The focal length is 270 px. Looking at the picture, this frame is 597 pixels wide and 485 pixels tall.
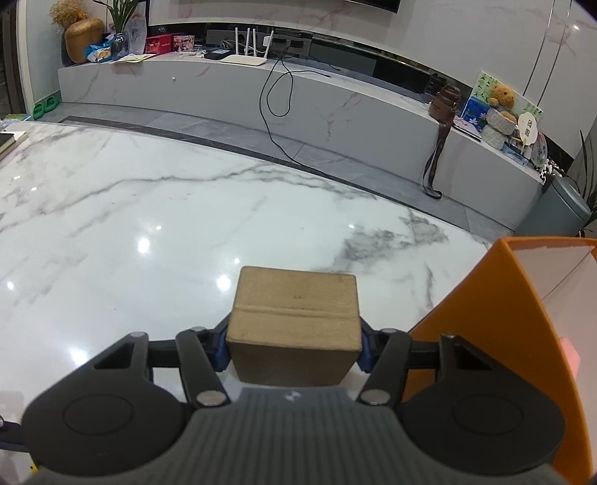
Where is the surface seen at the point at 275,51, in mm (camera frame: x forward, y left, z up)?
(1085, 85, 942)

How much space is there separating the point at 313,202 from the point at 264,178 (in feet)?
0.193

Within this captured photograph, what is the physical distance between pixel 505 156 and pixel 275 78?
1055 millimetres

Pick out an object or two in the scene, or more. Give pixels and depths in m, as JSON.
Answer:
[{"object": "orange bin", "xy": [496, 332], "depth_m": 0.090}]

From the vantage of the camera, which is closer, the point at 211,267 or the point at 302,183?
the point at 211,267

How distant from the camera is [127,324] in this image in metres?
0.159

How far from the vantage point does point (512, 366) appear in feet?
0.257

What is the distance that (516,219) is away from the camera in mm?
1022

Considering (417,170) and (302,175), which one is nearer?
(302,175)

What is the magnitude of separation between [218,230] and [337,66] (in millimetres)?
1353

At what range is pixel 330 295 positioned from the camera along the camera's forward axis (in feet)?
0.365

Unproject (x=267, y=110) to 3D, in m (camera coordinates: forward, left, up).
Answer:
(1.123, 0.116, 0.612)

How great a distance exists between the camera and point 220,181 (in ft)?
0.890

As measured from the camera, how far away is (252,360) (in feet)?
0.351

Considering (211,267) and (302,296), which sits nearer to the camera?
(302,296)

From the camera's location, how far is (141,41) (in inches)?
45.03

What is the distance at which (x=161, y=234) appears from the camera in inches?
8.45

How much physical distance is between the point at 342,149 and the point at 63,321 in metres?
1.177
